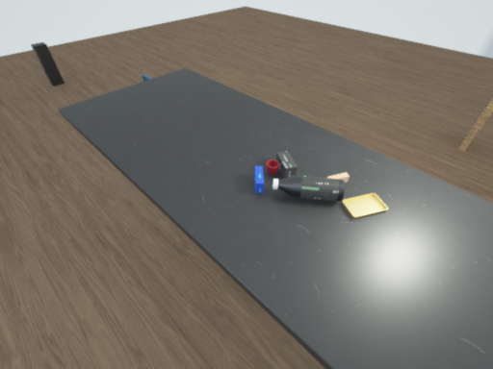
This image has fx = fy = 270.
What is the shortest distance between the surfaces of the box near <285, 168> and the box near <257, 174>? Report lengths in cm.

~6.3 cm

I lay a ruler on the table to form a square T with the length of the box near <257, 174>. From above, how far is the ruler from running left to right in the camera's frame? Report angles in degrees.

~2 degrees

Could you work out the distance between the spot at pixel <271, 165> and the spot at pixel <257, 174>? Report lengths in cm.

~8.9 cm

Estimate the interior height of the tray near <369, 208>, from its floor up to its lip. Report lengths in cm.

~1.0 cm

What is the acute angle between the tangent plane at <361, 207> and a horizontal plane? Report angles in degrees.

~0 degrees

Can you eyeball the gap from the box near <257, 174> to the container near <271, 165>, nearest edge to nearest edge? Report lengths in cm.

~1.9 cm

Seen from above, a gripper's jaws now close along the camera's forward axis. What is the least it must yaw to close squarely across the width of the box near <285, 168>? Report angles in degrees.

~75 degrees

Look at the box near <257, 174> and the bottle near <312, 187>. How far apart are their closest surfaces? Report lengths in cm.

~2.7 cm

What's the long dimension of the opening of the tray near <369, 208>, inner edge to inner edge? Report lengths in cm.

~10.4 cm

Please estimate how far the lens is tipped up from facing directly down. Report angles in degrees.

~46 degrees

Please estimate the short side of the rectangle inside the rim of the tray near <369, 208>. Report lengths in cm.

~6.0 cm

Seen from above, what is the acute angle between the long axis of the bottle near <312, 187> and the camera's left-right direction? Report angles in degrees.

~8 degrees

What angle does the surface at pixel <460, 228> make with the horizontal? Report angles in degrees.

~0 degrees

